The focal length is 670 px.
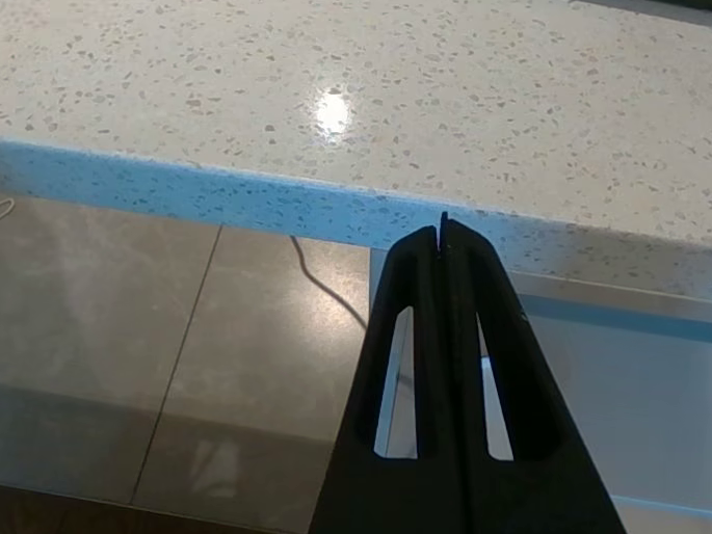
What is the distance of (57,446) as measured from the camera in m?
1.132

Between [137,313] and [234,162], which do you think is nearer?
[234,162]

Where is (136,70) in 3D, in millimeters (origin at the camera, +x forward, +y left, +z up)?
(270, 88, 79)

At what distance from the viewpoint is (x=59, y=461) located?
44.19 inches

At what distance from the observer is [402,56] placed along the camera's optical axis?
0.269m

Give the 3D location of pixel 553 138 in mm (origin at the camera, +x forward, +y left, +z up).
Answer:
(243, -73, 48)

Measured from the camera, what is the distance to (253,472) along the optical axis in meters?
1.109

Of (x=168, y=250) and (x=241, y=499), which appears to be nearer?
(x=241, y=499)

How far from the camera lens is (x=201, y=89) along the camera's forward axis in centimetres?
26.4

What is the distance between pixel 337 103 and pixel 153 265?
3.535 feet

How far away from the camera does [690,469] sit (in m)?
0.506

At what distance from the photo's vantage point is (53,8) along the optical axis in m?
0.292

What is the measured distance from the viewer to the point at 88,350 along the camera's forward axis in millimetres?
1203

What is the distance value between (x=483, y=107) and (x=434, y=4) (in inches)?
2.46

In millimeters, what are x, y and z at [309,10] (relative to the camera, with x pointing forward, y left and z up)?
(285, 20, 109)

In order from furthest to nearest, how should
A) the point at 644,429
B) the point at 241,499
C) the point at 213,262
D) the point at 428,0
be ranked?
the point at 213,262, the point at 241,499, the point at 644,429, the point at 428,0

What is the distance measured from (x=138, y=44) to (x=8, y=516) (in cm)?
105.2

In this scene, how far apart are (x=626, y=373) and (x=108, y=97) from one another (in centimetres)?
46.0

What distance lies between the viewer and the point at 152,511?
1.084m

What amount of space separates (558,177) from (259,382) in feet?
3.267

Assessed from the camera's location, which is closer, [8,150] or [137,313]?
[8,150]

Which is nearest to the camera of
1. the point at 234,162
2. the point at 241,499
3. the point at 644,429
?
the point at 234,162

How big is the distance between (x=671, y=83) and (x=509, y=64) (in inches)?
2.52
